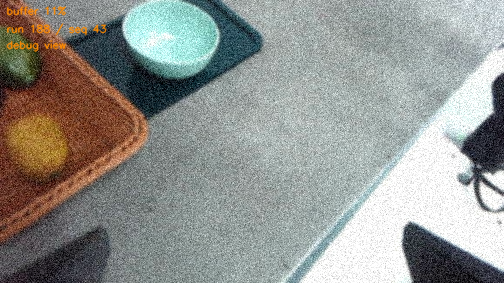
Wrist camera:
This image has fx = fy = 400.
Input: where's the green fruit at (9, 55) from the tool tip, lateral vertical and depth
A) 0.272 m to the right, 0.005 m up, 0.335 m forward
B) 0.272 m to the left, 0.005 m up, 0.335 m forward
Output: B
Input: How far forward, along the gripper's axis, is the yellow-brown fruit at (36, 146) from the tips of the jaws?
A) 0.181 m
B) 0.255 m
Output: B
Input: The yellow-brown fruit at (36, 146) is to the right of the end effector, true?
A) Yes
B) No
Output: B
